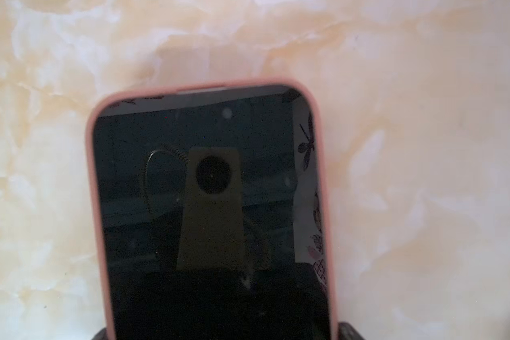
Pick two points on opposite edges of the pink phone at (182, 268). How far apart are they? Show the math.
True size ≈ 7.4 cm
Edge pixels: (101, 276), (326, 255)
Size in pixels = √((326 - 101)² + (276 - 255)²) = 226 px
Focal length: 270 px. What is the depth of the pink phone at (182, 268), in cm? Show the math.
Depth = focal length × true size / size in pixels = 270 × 7.4 / 226 = 8.8 cm
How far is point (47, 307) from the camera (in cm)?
11.0
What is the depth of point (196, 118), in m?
0.091
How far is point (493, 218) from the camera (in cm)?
9.3
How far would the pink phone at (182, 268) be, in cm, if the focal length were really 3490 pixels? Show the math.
Depth = focal length × true size / size in pixels = 3490 × 7.4 / 226 = 114.3 cm
